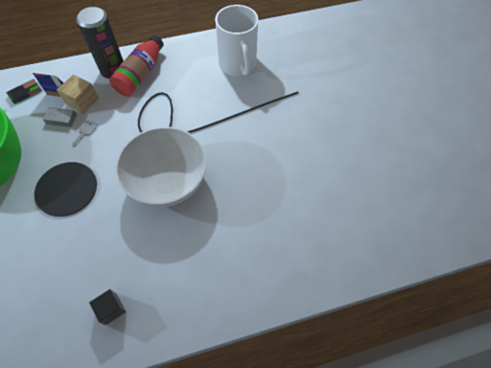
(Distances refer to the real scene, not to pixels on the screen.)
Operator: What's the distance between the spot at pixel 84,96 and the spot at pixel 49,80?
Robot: 73 mm
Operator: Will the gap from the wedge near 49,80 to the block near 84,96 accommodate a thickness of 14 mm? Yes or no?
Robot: no
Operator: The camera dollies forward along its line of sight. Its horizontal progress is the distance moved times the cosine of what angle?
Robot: 62 deg
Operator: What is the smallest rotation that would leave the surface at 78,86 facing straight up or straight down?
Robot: 1 deg
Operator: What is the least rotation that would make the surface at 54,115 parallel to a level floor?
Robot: 1 deg
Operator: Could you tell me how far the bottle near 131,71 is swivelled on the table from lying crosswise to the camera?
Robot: 65 deg
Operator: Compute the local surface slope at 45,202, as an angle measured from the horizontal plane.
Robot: 0 deg
